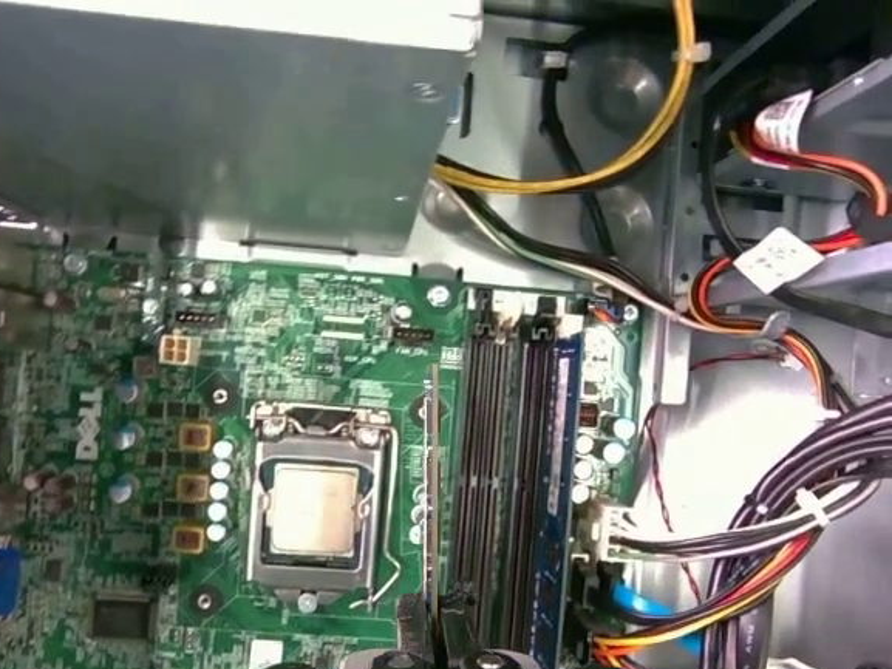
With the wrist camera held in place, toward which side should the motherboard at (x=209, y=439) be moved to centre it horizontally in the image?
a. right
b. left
a
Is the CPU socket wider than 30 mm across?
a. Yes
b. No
a
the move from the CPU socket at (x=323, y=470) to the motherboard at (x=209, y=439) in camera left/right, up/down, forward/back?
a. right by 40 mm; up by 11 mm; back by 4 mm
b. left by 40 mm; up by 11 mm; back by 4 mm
b
